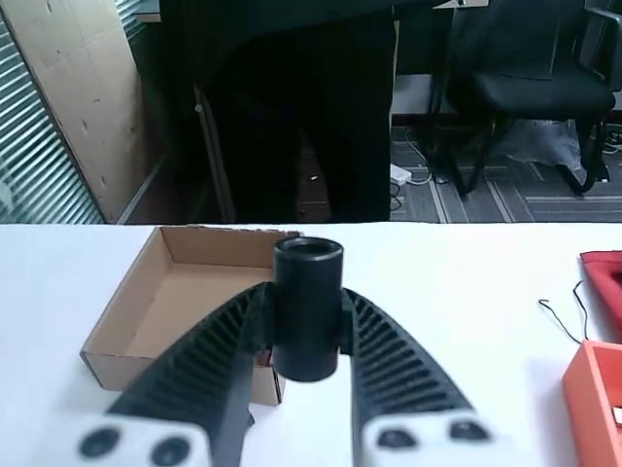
Edge to edge, the upright black sleeve near (308, 277) spans 0.020 m.
The span of the upright black sleeve near (308, 277) along its longest direction is 0.043 m.
